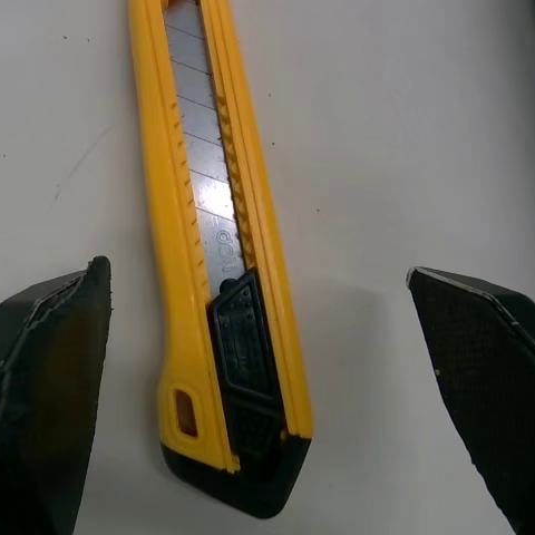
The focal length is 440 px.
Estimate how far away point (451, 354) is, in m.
0.084
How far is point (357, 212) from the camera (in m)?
0.116
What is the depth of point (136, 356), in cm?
10.4
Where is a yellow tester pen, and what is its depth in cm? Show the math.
Pixel: (233, 396)
Opposite edges: (158, 261), (281, 252)
Span in pixels = sqrt((281 - 158)^2 + (261 - 252)^2) = 123 px
Physical span: about 2.9 cm
Distance from the camera = focal length * physical span / span in pixels = 440 * 2.9 / 123 = 10.4 cm
